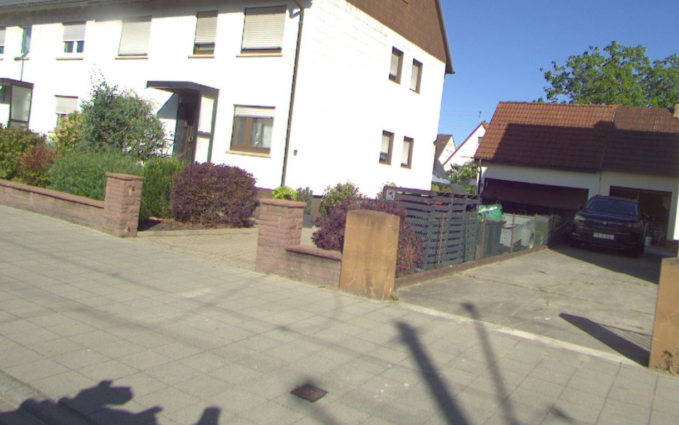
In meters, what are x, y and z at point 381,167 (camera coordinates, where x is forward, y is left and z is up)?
(18.27, -1.43, 1.44)

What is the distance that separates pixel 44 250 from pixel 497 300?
5973mm

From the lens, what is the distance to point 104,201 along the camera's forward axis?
36.6 feet

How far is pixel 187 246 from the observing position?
9.26m

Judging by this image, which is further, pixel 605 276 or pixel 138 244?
pixel 605 276

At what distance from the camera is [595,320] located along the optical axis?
6.76 metres

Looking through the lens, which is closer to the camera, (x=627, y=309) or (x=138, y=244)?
(x=627, y=309)

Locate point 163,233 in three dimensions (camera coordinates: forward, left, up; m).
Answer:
(9.77, 3.08, -0.35)

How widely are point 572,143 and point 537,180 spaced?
2162mm

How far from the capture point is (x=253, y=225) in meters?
12.4

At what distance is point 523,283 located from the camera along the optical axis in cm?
887

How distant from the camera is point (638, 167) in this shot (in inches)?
844

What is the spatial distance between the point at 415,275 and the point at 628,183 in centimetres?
1758

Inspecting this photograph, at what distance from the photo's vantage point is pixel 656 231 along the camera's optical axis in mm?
22860

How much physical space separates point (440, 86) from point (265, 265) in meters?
15.9

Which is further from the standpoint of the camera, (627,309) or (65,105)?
(65,105)

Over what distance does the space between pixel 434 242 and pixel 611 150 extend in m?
17.4

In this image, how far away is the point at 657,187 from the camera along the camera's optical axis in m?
21.2

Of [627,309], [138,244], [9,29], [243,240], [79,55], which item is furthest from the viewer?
[9,29]

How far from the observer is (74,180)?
1099 cm

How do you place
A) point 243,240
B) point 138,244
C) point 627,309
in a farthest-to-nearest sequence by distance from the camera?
point 243,240
point 138,244
point 627,309

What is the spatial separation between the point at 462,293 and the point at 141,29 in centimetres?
1518

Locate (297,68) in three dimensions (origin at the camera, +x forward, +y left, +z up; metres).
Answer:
(14.53, 1.11, 3.70)
